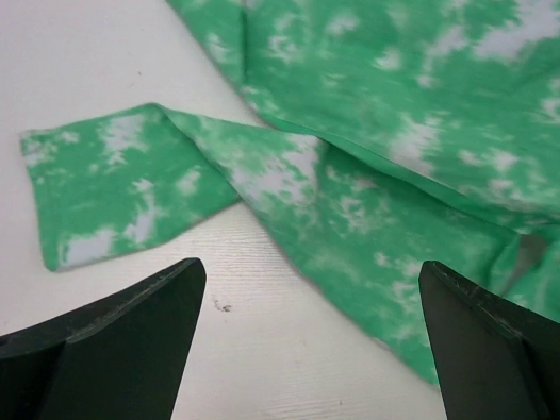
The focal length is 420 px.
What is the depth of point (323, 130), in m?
0.436
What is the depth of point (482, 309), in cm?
9.5
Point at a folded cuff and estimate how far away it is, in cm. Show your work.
Pixel: (109, 188)
Edge pixels: (36, 203), (211, 163)
Apparent size = √((211 − 36)² + (203 − 163)²) = 180 px
True size ≈ 17.0 cm
Distance from the camera = focal length × true size ÷ apparent size = 420 × 17.0 ÷ 180 = 39.7 cm
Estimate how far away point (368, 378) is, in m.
0.407
